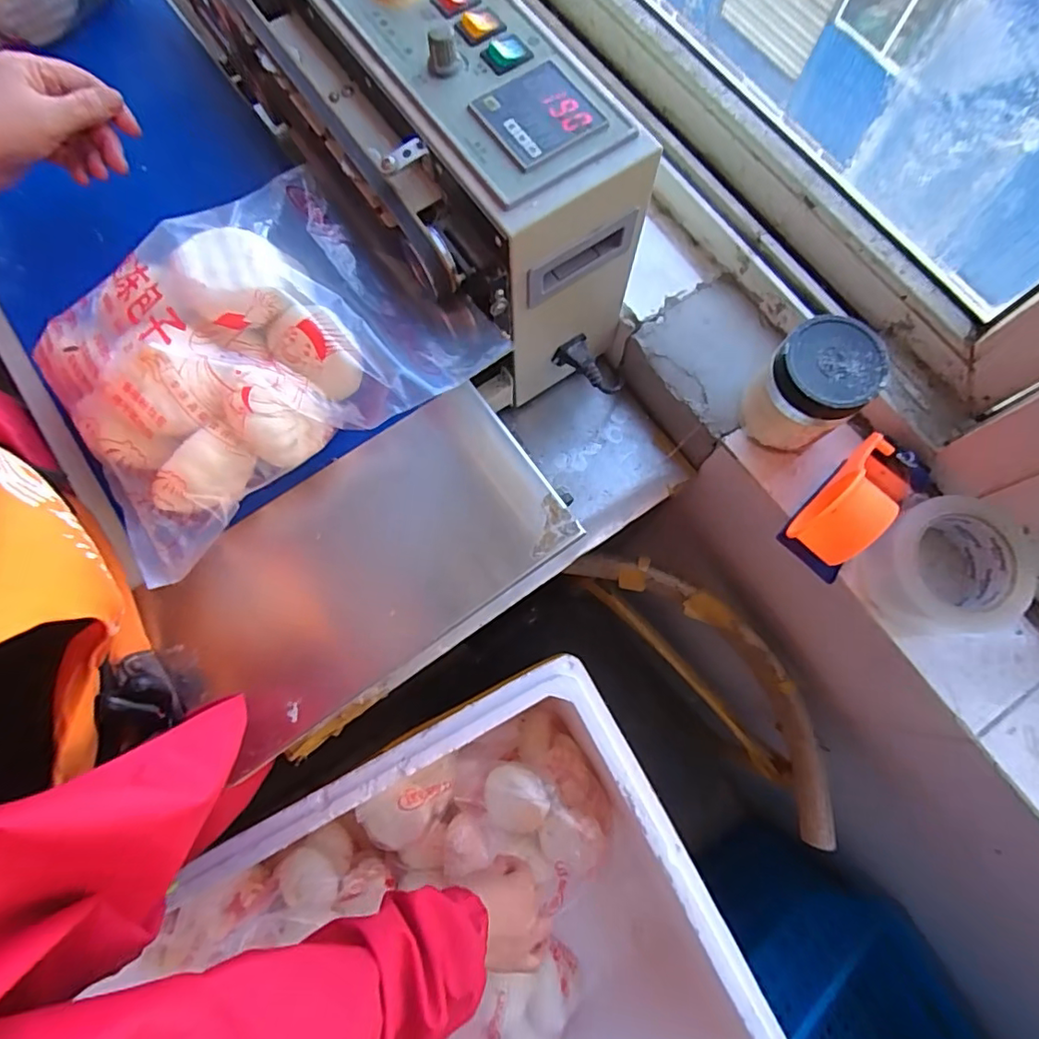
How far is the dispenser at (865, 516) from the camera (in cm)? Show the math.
Edge pixels: (913, 453), (805, 564)
Actual size ~ 13.1 cm
Apparent size = sqrt((913 - 805)**2 + (564 - 453)**2) = 155 px
Focal length ~ 550 px
Distance = focal length * actual size / apparent size = 550 * 13.1 / 155 = 46.5 cm
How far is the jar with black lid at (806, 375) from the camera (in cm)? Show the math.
Edge pixels: (748, 437), (872, 330)
Actual size ~ 14.4 cm
Apparent size = sqrt((872 - 748)**2 + (437 - 330)**2) = 164 px
Distance = focal length * actual size / apparent size = 550 * 14.4 / 164 = 48.3 cm
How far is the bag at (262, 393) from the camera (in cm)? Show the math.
Edge pixels: (144, 583), (502, 333)
Actual size ~ 31.0 cm
Apparent size = sqrt((502 - 144)**2 + (583 - 333)**2) = 437 px
Distance = focal length * actual size / apparent size = 550 * 31.0 / 437 = 39.0 cm
